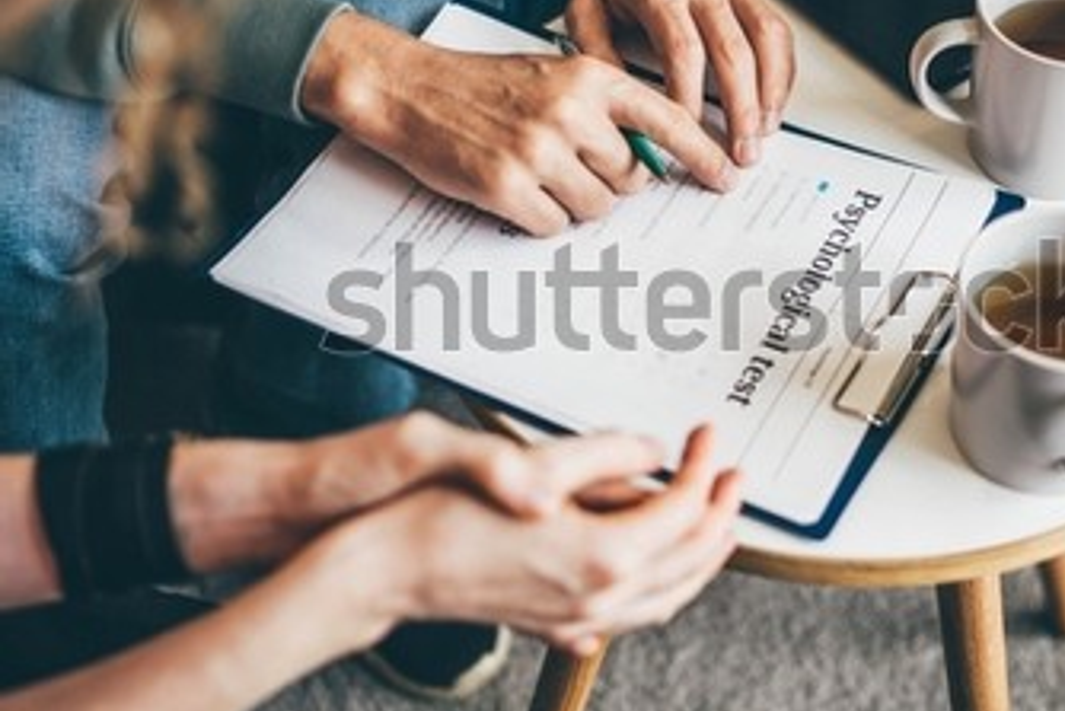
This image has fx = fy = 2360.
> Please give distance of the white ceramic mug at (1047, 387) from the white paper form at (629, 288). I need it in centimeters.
18.6 centimeters.
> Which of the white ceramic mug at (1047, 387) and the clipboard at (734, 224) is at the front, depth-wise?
The white ceramic mug.
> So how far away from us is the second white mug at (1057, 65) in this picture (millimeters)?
887 millimeters.
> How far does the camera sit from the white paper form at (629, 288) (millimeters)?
923 millimeters.
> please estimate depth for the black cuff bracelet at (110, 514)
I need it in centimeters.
83.6 centimeters.
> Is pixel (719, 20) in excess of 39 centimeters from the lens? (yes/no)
Yes.
